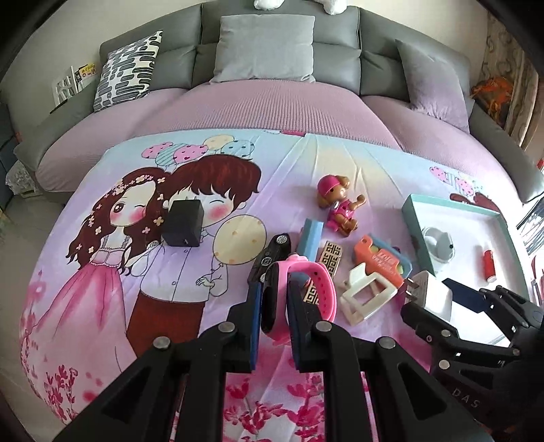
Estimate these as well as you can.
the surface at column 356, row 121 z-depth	459 mm
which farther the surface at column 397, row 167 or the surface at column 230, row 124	The surface at column 230, row 124
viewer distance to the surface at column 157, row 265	213 mm
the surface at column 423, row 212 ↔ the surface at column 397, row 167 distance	114 mm
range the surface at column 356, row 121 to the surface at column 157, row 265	546 mm
